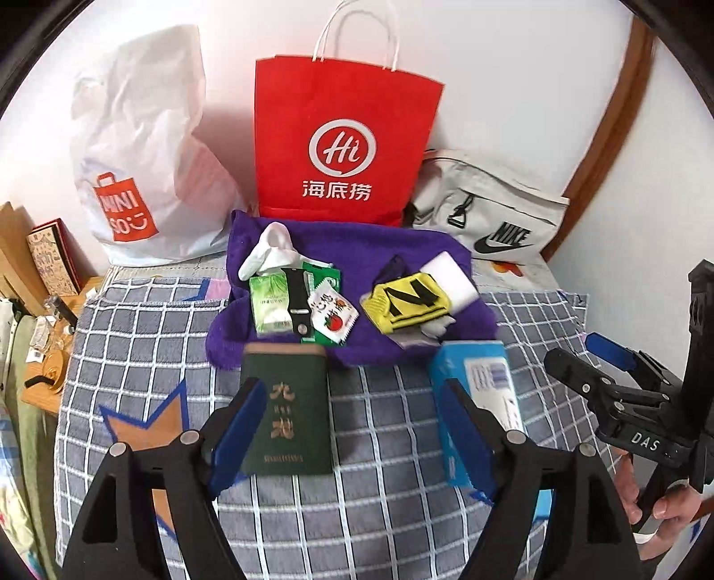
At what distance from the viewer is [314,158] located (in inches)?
12.27

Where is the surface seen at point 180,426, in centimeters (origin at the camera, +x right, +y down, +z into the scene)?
(-18.2, 12.3, 22.9)

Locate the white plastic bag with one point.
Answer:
(134,147)

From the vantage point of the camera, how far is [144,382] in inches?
9.65

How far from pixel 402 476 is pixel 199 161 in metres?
0.418

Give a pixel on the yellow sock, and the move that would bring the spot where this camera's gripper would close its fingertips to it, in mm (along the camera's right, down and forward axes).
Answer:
[408,301], offset (72, -45, 214)

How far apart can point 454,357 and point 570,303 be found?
0.428 metres

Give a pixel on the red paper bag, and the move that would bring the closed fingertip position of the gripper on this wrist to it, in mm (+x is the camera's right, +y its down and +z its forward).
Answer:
[344,143], offset (-10, -244, 168)

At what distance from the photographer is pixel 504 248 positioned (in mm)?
444

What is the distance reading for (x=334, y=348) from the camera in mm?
283

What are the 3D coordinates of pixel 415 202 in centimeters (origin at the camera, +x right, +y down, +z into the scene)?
(10.2, -17.6, 41.5)

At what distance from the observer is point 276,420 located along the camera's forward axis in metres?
0.204

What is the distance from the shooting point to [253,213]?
39.2 cm

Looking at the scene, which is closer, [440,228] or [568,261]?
[440,228]

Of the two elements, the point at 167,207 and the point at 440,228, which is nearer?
the point at 167,207

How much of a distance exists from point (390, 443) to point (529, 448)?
22.6 centimetres

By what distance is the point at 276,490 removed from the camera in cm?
21.7

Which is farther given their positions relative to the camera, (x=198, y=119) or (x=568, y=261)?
(x=568, y=261)

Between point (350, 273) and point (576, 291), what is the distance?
615 millimetres

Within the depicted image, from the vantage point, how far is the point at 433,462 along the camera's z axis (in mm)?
259
